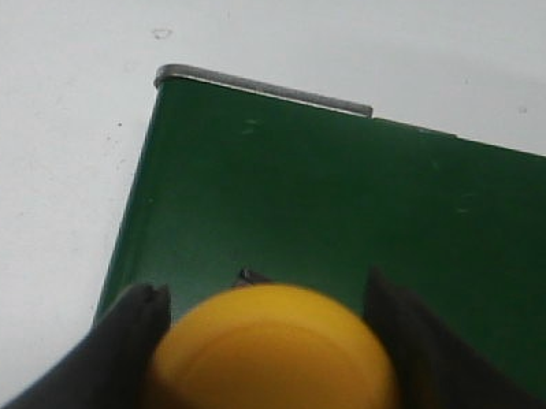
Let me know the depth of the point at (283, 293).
108 mm
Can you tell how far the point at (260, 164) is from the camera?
237 mm
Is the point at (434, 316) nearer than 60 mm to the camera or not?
no
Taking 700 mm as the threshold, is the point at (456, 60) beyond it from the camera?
no
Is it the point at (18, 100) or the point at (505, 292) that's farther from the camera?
the point at (18, 100)
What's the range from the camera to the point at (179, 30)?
325 mm
